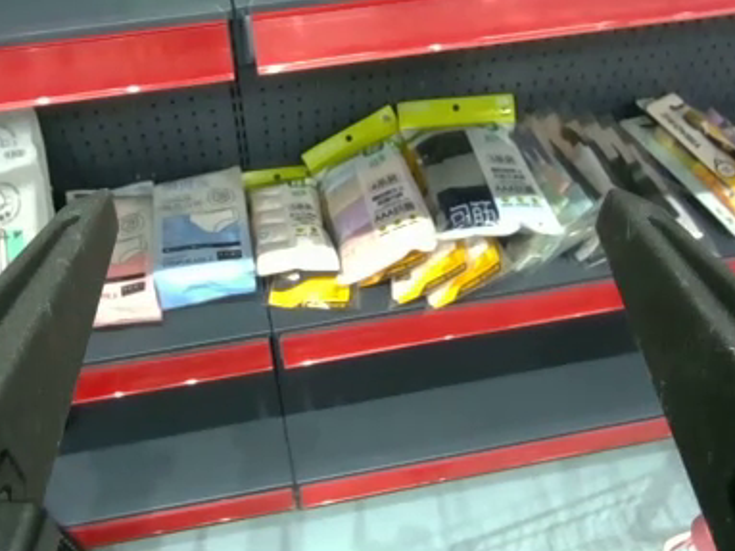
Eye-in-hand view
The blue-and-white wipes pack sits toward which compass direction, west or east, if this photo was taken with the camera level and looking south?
east
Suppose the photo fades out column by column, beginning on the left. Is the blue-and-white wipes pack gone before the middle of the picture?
yes
